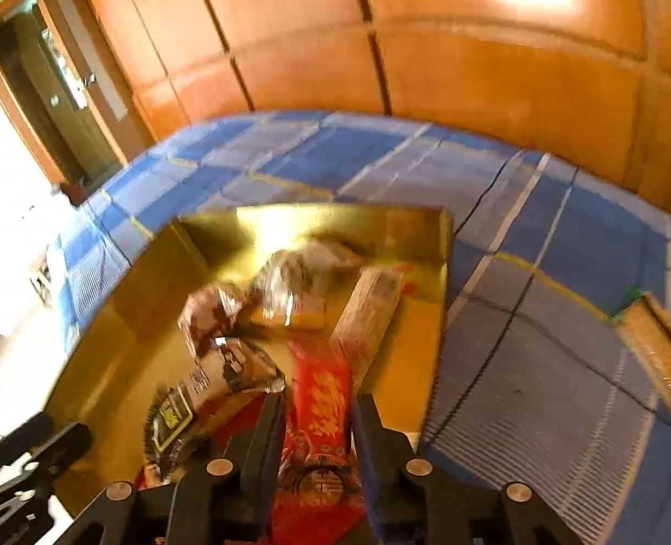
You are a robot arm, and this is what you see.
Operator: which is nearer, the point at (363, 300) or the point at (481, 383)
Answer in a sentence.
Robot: That's the point at (481, 383).
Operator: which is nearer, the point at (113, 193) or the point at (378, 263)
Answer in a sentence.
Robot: That's the point at (378, 263).
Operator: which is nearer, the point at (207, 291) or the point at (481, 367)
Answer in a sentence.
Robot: That's the point at (481, 367).
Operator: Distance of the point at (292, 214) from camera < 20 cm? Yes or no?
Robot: No.
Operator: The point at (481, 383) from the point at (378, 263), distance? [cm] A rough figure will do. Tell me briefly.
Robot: Close to 12 cm.
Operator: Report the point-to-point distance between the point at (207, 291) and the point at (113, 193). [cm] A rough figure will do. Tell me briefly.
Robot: Close to 60 cm.
